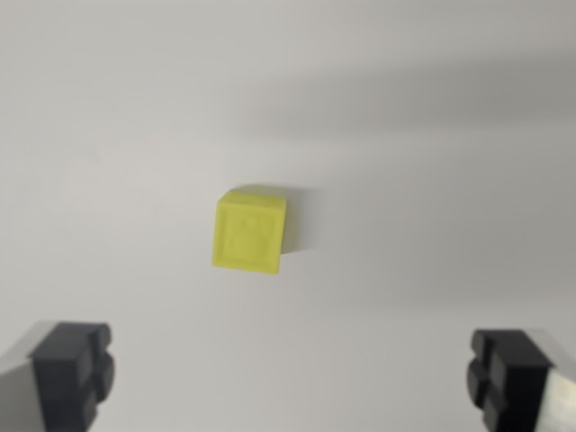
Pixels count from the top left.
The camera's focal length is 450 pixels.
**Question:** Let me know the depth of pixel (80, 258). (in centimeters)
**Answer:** Roughly 41.9 centimeters

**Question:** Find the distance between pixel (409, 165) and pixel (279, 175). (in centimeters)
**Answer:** Roughly 11.4 centimeters

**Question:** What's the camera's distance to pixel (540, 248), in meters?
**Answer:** Roughly 0.406 meters

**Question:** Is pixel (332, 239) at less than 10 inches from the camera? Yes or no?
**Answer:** No

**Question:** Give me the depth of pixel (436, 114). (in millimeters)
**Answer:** Roughly 385 millimeters

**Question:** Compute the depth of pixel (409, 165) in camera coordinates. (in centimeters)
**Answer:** Roughly 39.5 centimeters

